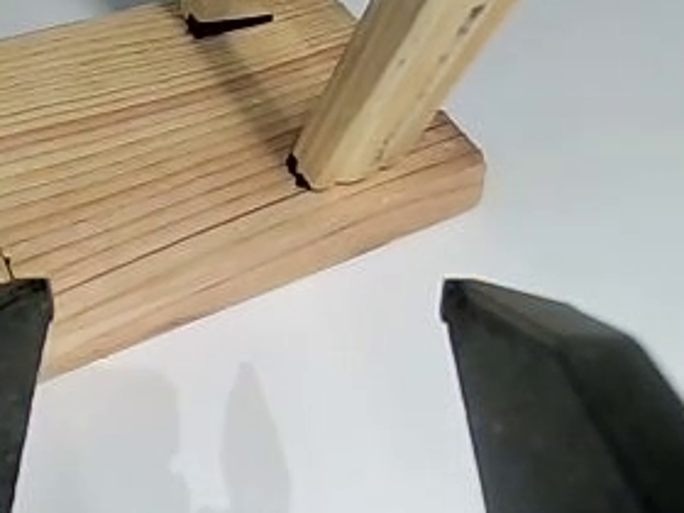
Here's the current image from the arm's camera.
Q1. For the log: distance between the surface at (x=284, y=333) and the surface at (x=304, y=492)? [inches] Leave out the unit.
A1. 2.0

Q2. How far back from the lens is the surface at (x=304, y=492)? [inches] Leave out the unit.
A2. 7.9

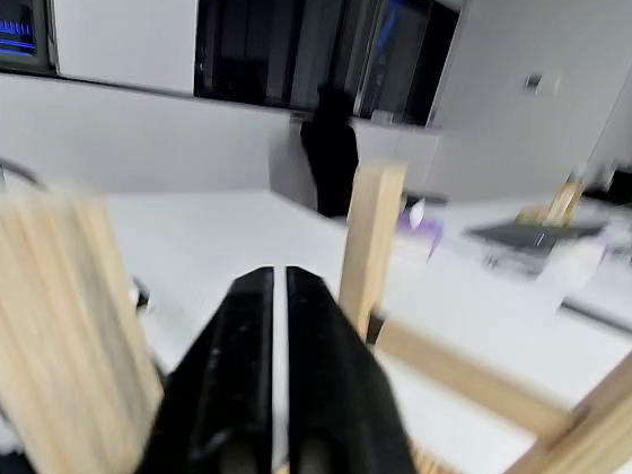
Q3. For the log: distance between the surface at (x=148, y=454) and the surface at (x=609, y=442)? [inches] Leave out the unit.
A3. 5.8

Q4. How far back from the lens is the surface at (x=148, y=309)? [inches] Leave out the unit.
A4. 14.7

